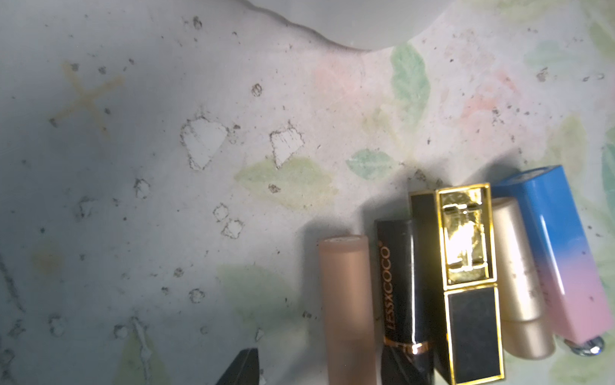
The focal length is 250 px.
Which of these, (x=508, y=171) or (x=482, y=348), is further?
(x=508, y=171)

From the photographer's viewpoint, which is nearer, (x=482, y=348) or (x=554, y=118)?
(x=482, y=348)

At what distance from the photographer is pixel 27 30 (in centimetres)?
11.0

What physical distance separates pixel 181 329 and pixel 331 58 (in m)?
0.13

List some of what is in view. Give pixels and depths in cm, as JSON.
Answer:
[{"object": "beige lipstick", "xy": [347, 319], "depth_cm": 9.6}]

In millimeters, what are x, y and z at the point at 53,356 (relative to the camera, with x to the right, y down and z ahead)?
(-105, 64, 106)

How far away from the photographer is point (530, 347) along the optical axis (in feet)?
0.33

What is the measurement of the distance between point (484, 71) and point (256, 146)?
110 millimetres

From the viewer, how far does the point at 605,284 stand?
11.9cm

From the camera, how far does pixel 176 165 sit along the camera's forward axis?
0.11 m

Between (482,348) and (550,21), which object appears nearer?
(482,348)

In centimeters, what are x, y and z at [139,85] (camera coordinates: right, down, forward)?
(-6.9, -4.1, 11.1)

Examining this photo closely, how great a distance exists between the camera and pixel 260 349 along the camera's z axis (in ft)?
0.36

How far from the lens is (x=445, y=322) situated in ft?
0.31

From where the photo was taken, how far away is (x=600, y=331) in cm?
9.7

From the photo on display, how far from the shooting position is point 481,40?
11.8 cm

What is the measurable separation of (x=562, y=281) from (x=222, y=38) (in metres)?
0.17

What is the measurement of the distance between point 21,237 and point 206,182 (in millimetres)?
75
